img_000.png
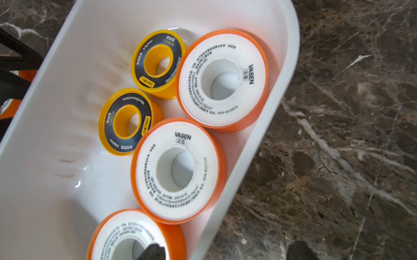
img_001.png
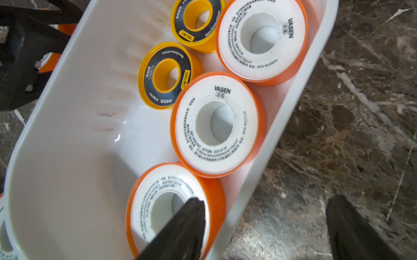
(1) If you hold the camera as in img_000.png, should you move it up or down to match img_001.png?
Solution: down
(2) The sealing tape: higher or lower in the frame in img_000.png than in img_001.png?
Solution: lower
